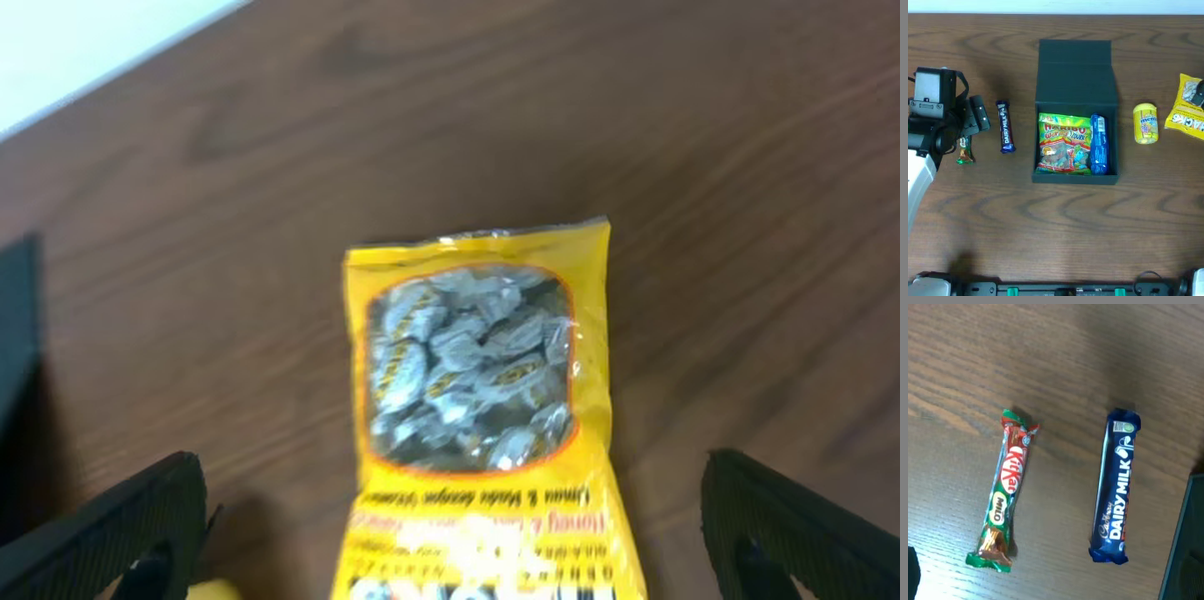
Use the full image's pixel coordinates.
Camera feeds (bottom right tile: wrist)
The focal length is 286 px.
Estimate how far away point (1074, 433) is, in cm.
28.6
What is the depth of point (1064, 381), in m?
0.290
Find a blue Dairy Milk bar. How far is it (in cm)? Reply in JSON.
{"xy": [1117, 487], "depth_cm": 25.9}
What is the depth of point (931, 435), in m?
0.269
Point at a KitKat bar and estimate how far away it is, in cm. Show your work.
Position in the image: (1005, 493)
Endpoints: (987, 568), (1024, 420)
Size in the image = sqrt((1024 - 987)**2 + (568 - 420)**2) = 153 px
Physical size ~ 13.3 cm
Distance from the camera = focal length * physical size / size in the image = 286 * 13.3 / 153 = 24.9 cm
